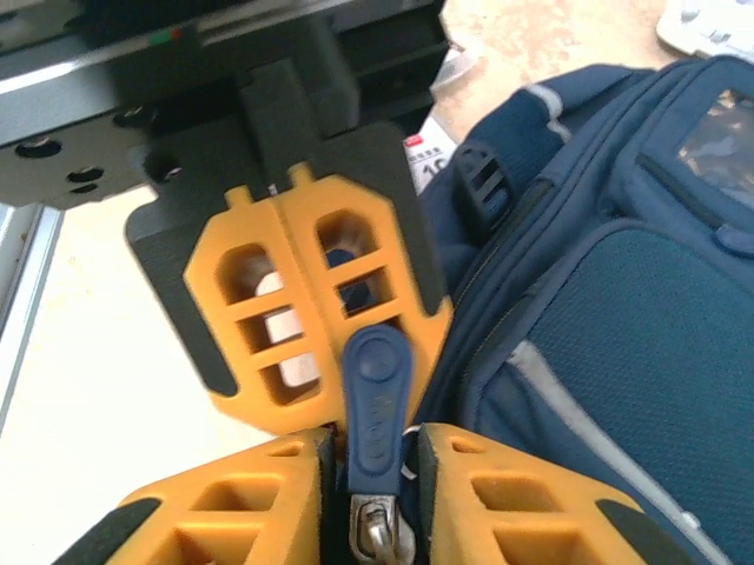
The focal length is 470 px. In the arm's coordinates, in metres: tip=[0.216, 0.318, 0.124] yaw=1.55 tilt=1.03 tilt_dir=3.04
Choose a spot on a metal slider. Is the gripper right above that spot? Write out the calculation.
Metal slider: at (377, 531)
Spot straight below the gripper: (340, 505)
Gap right in the picture ~ -0.001 m
Gap up in the picture ~ -0.015 m
Picture right, in the arm's axes = (cos(yaw), sin(yaw)) = (cos(1.55), sin(1.55)) = (0.021, 1.000)
Picture up, in the arm's axes = (-sin(yaw), cos(yaw)) = (-1.000, 0.021)
Move = gap right * picture right + gap up * picture up = -0.001 * (0.021, 1.000) + (-0.015) * (-1.000, 0.021) = (0.015, -0.001) m
Target = tip + move = (0.216, 0.318) + (0.015, -0.001) = (0.231, 0.317) m
Length of the move = sqrt(0.015**2 + (-0.001)**2) = 0.015 m
Lined up (within 0.02 m)? 0.015 < 0.02, so yes
